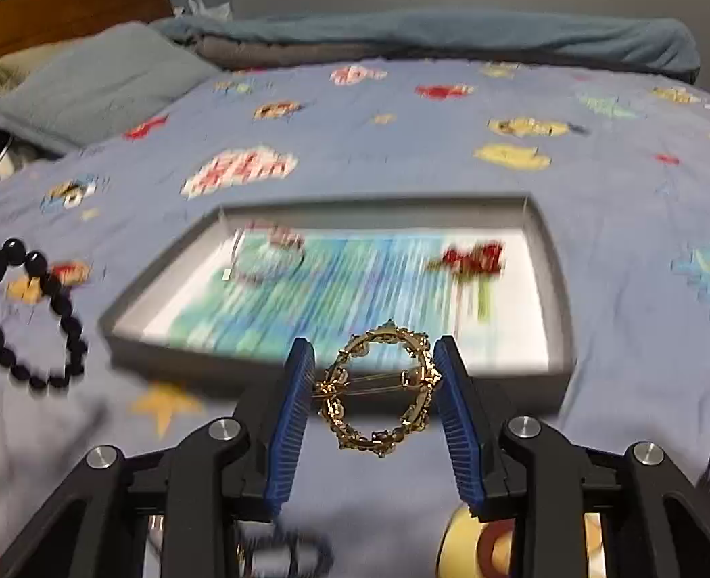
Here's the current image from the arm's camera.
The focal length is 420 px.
For the pillow located at (98,83) versus the shallow grey tray located at (159,279), closer to the camera is the shallow grey tray.
In the depth comparison of the spot at (459,85) and the spot at (569,535), the closer one is the spot at (569,535).
A straight line from the spot at (640,30) to the pillow located at (98,83) would be 59.9 inches long.
The spot at (166,481) appears at a camera distance of 2.7 inches.
Of the spot at (640,30) and the spot at (464,338), the camera is closer to the spot at (464,338).
Of the spot at (347,464) and the spot at (499,66), nearest the camera position is the spot at (347,464).
The estimated distance from the shallow grey tray located at (159,279) to the spot at (569,535) is 13.1 inches.
